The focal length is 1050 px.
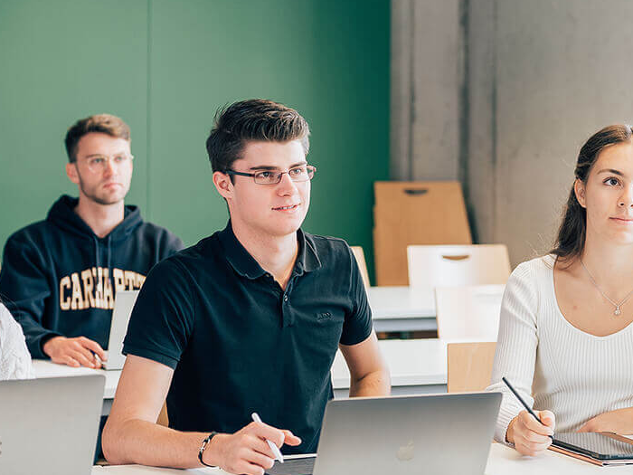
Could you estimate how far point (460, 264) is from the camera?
5.00m

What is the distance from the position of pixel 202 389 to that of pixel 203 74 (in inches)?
172

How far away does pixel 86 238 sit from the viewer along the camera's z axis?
3783 millimetres

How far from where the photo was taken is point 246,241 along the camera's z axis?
2193mm

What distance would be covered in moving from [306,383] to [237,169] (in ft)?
1.55

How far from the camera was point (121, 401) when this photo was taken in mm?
2014

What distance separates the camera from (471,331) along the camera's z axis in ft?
12.3

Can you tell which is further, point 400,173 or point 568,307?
point 400,173

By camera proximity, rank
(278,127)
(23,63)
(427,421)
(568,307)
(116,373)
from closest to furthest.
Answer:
(427,421)
(278,127)
(568,307)
(116,373)
(23,63)

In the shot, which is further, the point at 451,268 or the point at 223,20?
the point at 223,20

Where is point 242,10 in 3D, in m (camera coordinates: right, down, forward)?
(-0.45, -1.37, 6.39)

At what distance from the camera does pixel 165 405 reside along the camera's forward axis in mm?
2252

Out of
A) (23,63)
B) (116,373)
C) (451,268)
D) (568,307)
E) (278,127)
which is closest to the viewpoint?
(278,127)

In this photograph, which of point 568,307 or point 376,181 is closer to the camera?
point 568,307

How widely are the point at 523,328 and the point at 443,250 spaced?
256 centimetres

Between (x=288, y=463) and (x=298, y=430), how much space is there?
0.29 m

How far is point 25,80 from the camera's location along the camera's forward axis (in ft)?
19.4

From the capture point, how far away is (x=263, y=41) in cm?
645

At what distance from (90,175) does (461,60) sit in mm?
3619

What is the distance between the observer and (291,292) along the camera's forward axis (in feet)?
7.23

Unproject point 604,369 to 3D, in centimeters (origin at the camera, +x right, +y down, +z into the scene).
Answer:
(67, 31, 245)

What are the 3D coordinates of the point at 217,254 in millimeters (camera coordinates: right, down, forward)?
(-207, 36, 2195)

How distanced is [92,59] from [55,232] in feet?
8.17
